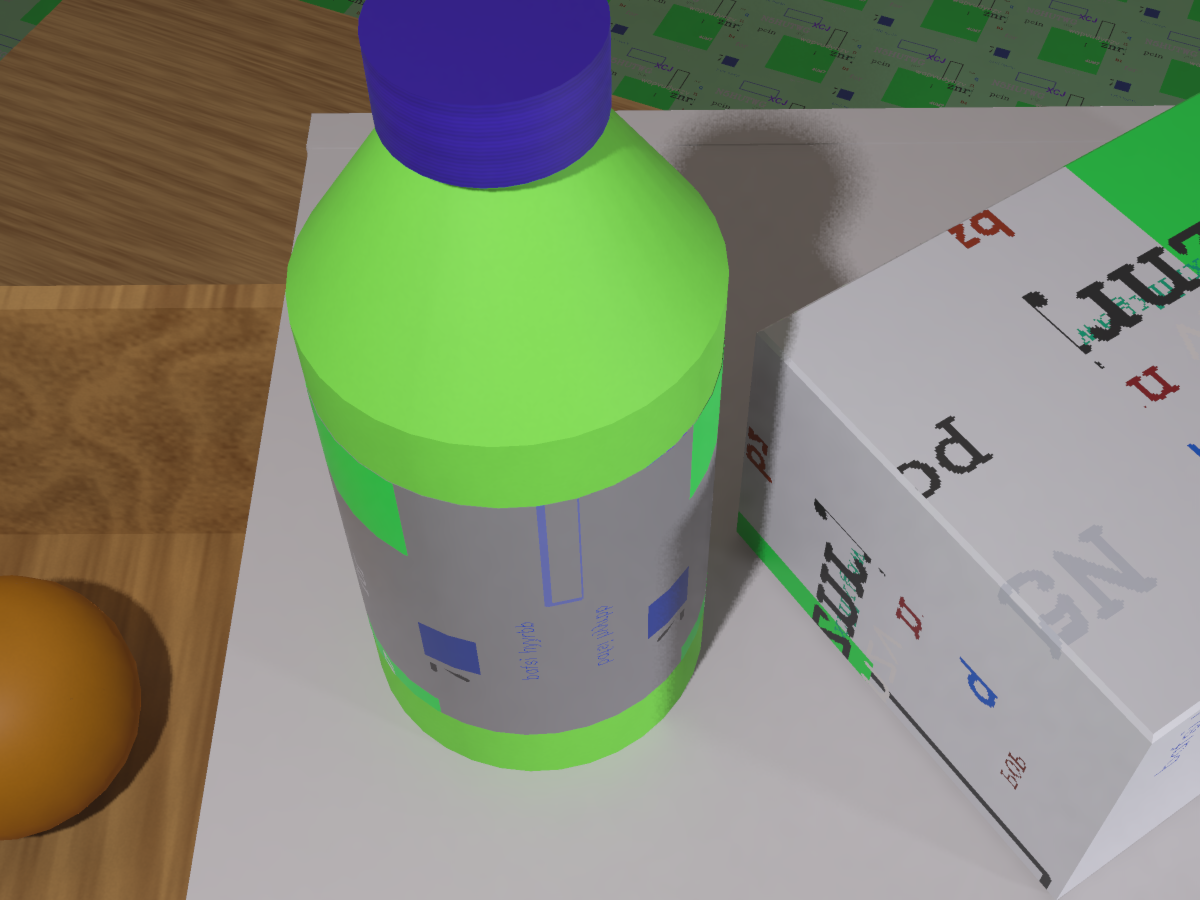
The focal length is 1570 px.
Could you estimate how far point (895, 163) is from the camera in cm? Return JSON.

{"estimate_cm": 37.3}

Could you estimate how far the bottle located at (516, 381) is from the camera in cm? Return JSON.

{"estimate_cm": 20.0}

Could you estimate how far point (245, 829) is from the camera in cm? Return JSON.

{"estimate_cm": 27.7}

Could you estimate how far point (731, 366) is from the camera in cm? Return JSON.

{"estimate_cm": 33.7}

Could you estimate how far point (193, 797) is from the camera in cm? Return JSON.

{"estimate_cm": 43.6}

